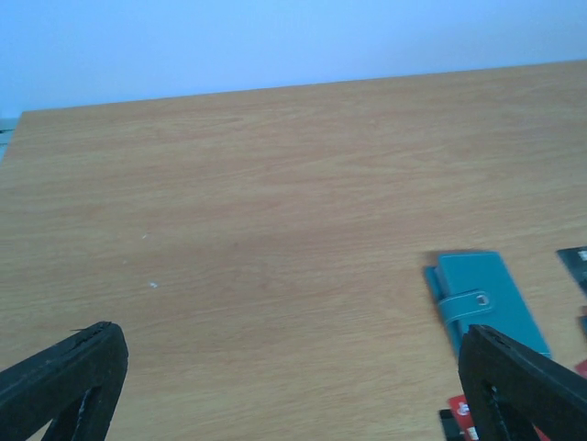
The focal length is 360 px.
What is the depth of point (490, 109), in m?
0.53
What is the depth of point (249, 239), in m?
0.39
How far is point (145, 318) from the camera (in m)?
0.34
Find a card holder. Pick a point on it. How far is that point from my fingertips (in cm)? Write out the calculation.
Where the fingertips would meet: at (292, 345), depth: about 9.5 cm
Card holder: at (473, 289), depth: about 33.6 cm
Forward = object depth - fingertip depth = 33.6 - 9.5 = 24.1 cm
Right of the fingertips: about 17.2 cm
Down from the fingertips: about 3.4 cm
Distance = sqrt(forward^2 + right^2 + down^2) = sqrt(24.1^2 + 17.2^2 + 3.4^2) = 29.8 cm
